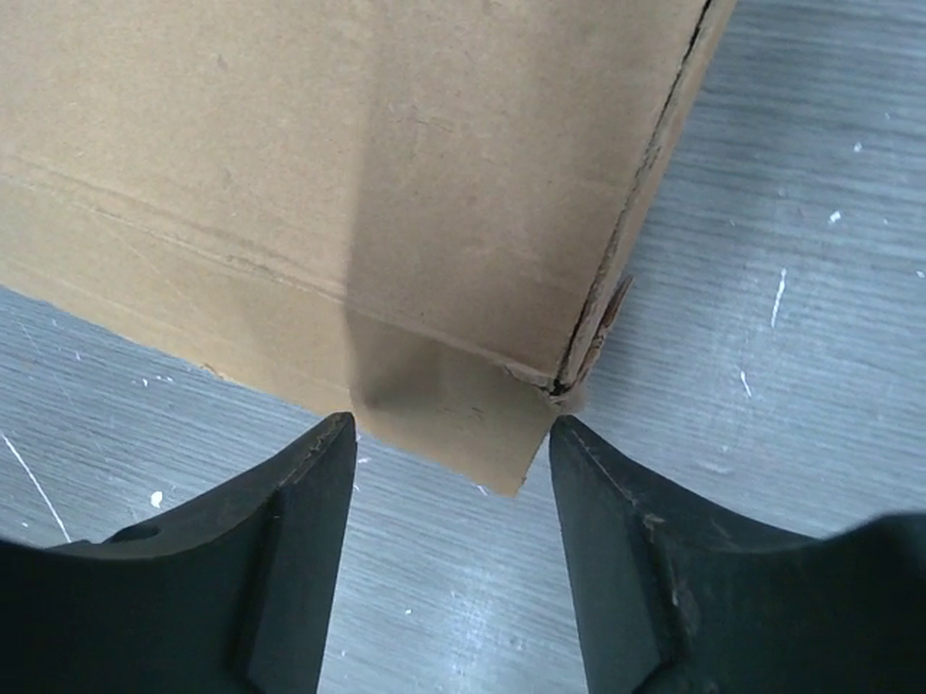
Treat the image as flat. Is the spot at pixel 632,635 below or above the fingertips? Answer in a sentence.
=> In the image, the spot at pixel 632,635 is below the fingertips.
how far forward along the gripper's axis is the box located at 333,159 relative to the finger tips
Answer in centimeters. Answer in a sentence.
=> The forward offset of the box located at 333,159 from the gripper's fingertips along the gripper's axis is 3.6 cm.
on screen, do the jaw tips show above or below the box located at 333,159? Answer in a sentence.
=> In the photo, the jaw tips are below the box located at 333,159.
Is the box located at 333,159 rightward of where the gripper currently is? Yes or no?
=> No.
